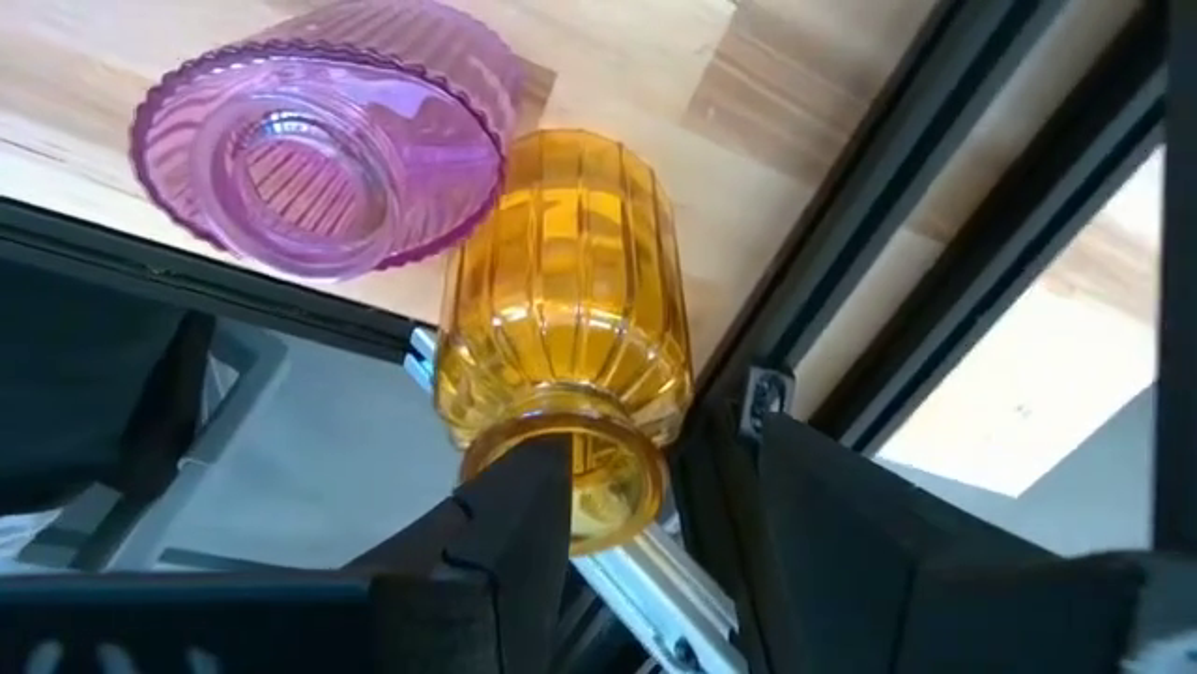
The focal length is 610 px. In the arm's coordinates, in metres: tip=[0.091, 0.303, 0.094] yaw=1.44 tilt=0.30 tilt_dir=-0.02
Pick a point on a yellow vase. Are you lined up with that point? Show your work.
Yellow vase: pixel (560, 298)
Going straight down, the gripper lands at: (661, 396)
Offset right in the picture: about -0.018 m
Offset up in the picture: about 0.018 m
Picture right, in the arm's axes = (cos(yaw), sin(yaw)) = (cos(1.44), sin(1.44)) = (0.130, 0.991)
Picture up, in the arm's axes = (-sin(yaw), cos(yaw)) = (-0.991, 0.130)
Move = offset right * picture right + offset up * picture up = -0.018 * (0.130, 0.991) + 0.018 * (-0.991, 0.130) = (-0.020, -0.015) m
Goal = tip + move = (0.091, 0.303) + (-0.020, -0.015) = (0.071, 0.288) m
Length of the move = sqrt((-0.020)^2 + (-0.015)^2) = 0.025 m
Lined up (within 0.02 m)? 0.025 >= 0.02, so no
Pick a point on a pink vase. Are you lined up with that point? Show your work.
Pink vase: pixel (320, 160)
Going straight down, the gripper lands at: (661, 396)
Offset right in the picture: about -0.062 m
Offset up in the picture: about 0.040 m
Picture right, in the arm's axes = (cos(yaw), sin(yaw)) = (cos(1.44), sin(1.44)) = (0.130, 0.991)
Picture up, in the arm's axes = (-sin(yaw), cos(yaw)) = (-0.991, 0.130)
Move = offset right * picture right + offset up * picture up = -0.062 * (0.130, 0.991) + 0.040 * (-0.991, 0.130) = (-0.048, -0.056) m
Goal = tip + move = (0.091, 0.303) + (-0.048, -0.056) = (0.043, 0.247) m
Length of the move = sqrt((-0.048)^2 + (-0.056)^2) = 0.074 m
Lined up (within 0.02 m)? 0.074 >= 0.02, so no
